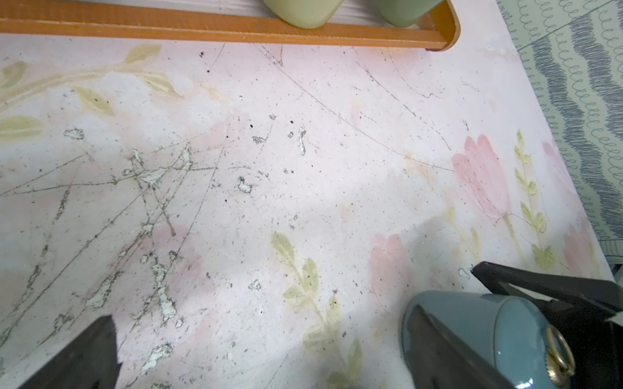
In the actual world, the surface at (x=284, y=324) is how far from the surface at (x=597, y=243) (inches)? 22.4 inches
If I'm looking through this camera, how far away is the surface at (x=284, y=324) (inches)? 8.6 inches
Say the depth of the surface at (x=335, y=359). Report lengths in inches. 9.4 inches
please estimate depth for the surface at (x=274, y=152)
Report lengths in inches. 9.4 inches
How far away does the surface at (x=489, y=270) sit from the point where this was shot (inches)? 10.4 inches
